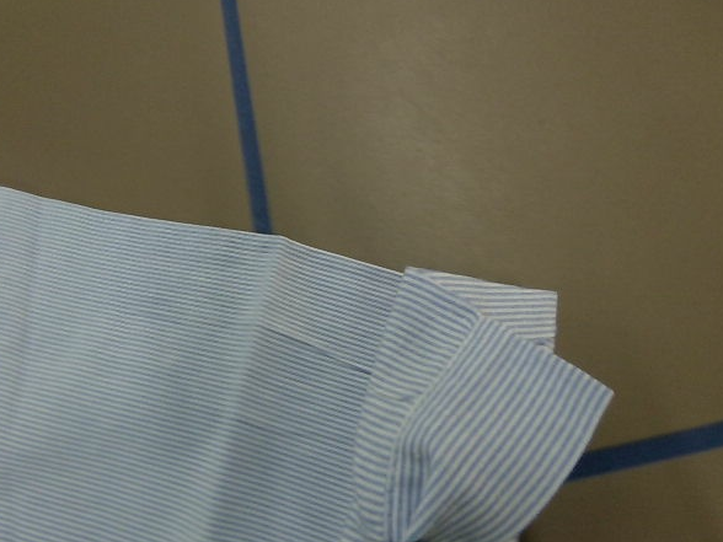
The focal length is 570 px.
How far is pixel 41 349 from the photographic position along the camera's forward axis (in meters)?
0.291

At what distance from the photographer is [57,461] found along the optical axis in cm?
27.0

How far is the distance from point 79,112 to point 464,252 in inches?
9.64

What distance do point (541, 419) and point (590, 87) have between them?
200mm

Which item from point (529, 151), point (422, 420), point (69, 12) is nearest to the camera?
point (422, 420)

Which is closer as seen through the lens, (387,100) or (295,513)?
(295,513)

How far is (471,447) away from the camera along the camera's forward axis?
6.78 inches

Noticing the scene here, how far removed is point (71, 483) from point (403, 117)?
24.7cm

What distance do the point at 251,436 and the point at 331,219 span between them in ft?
0.375

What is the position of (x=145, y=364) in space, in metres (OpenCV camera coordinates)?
(-0.107, 0.046, 0.281)

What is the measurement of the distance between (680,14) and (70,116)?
1.158 ft

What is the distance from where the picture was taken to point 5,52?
1.208ft

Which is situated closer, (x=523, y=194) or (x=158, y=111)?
(x=523, y=194)

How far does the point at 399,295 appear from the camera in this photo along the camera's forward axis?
23.0 cm

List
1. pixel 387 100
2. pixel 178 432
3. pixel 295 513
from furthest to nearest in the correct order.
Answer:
pixel 387 100 > pixel 178 432 > pixel 295 513

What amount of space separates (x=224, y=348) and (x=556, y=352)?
0.156 meters

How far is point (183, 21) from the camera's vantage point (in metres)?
0.356

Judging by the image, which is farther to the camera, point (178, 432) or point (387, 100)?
point (387, 100)

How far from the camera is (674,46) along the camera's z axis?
11.94 inches

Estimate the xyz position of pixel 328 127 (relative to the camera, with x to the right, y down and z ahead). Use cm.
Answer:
(-1.8, -7.9, 31.5)

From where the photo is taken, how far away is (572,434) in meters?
0.175

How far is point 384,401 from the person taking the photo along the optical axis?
207 mm

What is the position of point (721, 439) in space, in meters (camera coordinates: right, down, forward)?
(0.150, 0.070, 0.236)
